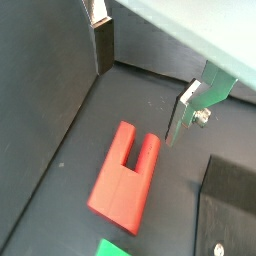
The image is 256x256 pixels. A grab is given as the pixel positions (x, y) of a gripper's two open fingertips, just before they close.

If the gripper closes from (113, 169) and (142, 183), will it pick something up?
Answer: No

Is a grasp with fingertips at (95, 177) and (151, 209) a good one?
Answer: Yes

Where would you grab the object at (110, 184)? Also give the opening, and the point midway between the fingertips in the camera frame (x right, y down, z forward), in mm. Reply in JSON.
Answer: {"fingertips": [[100, 161], [157, 191]], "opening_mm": 85, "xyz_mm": [4, 48, 215]}

